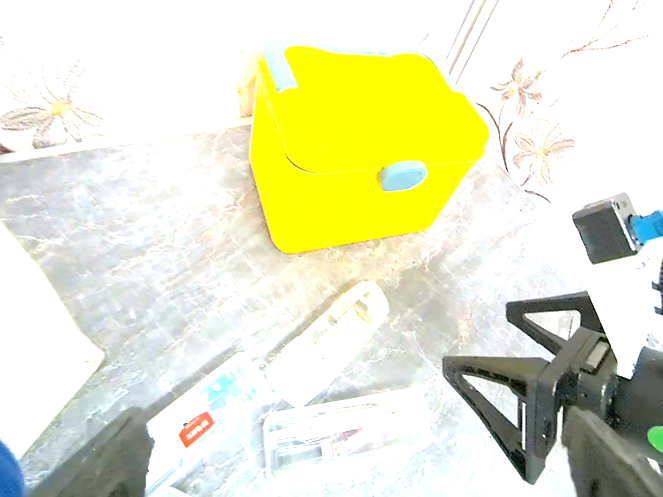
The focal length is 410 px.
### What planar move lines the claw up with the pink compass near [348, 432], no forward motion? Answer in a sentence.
To face the pink compass near [348, 432] head-on, the hand should translate 0.7 cm to the left and 22.6 cm down.

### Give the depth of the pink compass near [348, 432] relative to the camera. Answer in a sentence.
The estimated depth of the pink compass near [348, 432] from the camera is 33.7 cm.

